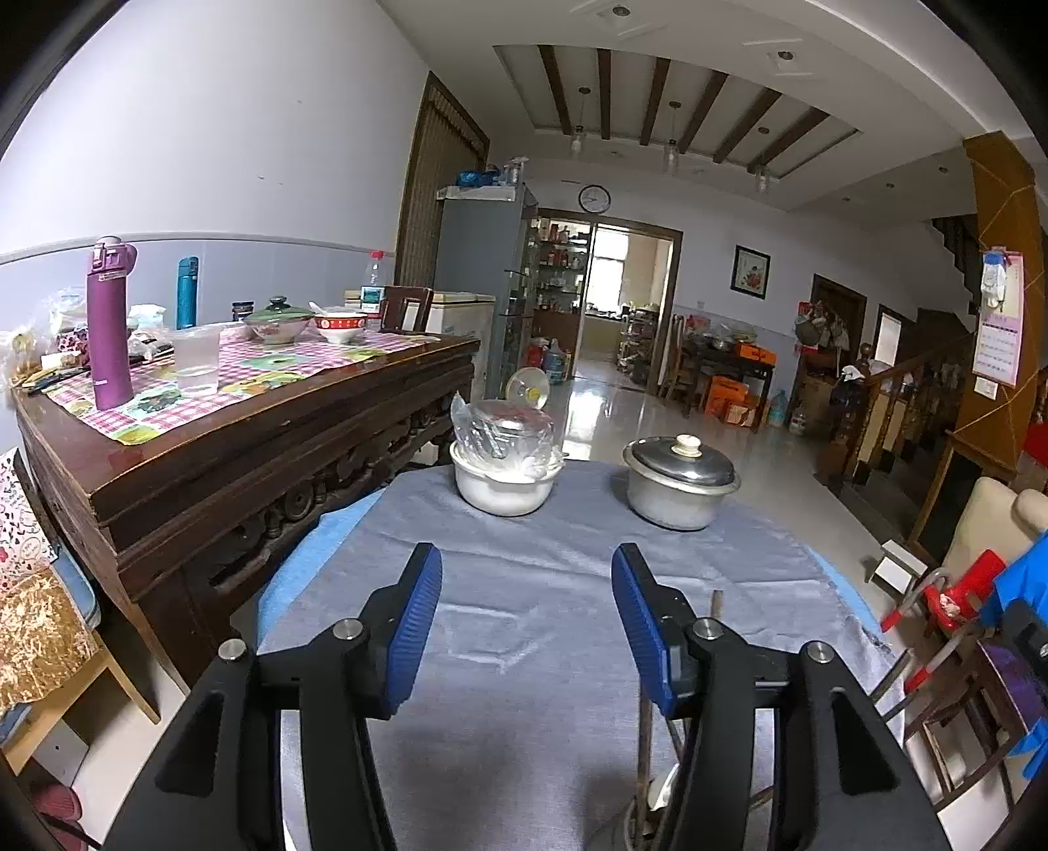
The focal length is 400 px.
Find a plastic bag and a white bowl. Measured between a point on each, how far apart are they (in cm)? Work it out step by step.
Plastic bag: at (504, 438), depth ~ 57.8 cm
White bowl: at (496, 497), depth ~ 59.9 cm
Difference in the image plane ~ 8.8 cm
Depth difference = 59.9 - 57.8 = 2.1 cm
Straight-line distance = sqrt(difference in the image plane**2 + depth difference**2) = sqrt(8.8**2 + 2.1**2) = 9.0 cm
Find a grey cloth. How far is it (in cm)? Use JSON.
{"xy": [511, 749], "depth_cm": 26.9}
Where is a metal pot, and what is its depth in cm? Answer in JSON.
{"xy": [678, 486], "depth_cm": 59.7}
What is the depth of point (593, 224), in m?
4.18
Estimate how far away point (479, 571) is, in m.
0.49
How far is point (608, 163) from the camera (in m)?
3.74
